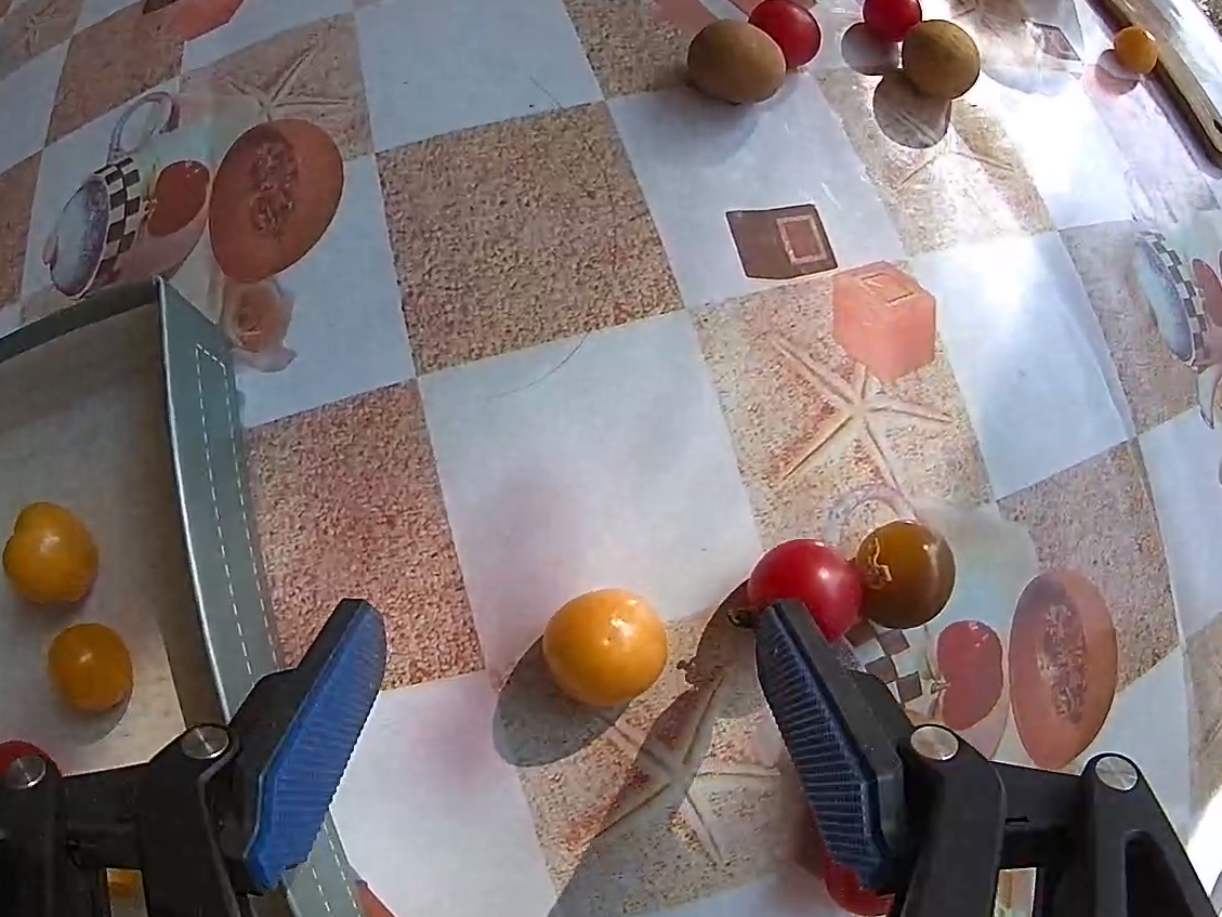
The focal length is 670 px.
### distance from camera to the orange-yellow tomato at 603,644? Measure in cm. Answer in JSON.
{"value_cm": 11.6}

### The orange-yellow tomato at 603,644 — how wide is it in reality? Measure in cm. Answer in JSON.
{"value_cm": 2.3}

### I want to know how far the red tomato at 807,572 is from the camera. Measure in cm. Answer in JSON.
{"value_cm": 12.1}

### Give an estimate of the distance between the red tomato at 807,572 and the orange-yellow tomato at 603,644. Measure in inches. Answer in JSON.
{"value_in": 1.6}

